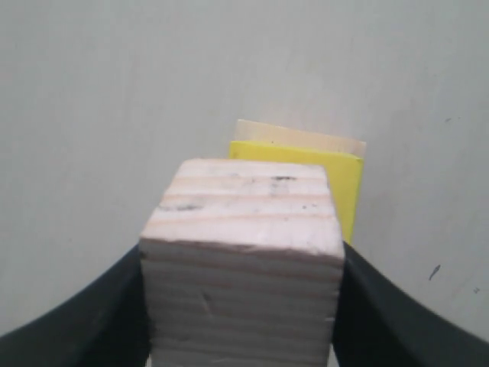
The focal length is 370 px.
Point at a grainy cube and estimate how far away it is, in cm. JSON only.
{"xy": [244, 261], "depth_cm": 8.3}
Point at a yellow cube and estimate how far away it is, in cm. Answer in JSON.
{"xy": [340, 180], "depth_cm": 16.5}
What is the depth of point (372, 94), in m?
0.288
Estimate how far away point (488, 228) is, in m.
0.281
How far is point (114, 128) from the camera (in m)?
0.333
